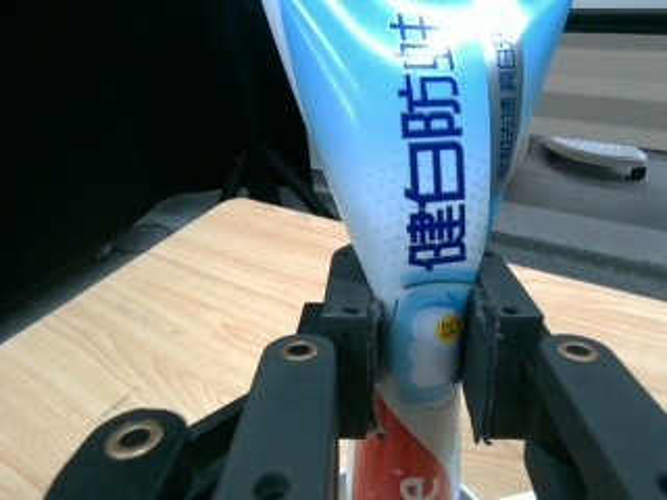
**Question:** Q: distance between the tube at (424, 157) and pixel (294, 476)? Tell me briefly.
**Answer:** Roughly 0.05 m.

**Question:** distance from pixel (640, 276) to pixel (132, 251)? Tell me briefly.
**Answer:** Looks like 1.66 m.

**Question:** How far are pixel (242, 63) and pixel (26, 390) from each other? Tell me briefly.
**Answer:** 1.19 m or so.

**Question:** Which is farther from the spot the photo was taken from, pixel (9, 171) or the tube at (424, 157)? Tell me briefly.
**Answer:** I'd go with pixel (9, 171).

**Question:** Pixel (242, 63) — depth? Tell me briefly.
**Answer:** Roughly 1.36 m.

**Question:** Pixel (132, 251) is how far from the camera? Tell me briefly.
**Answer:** Roughly 1.66 m.

